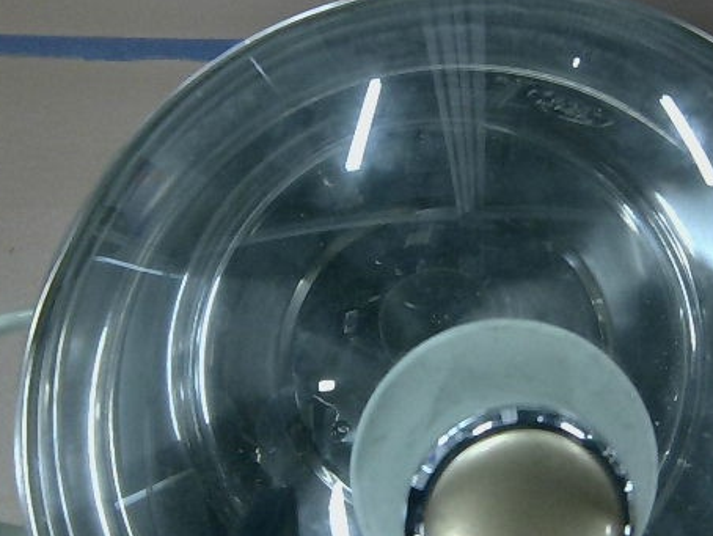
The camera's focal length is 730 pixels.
1. Are my finger tips less than 5 cm off from the brass knob near (525, 519)? Answer yes or no.
Yes
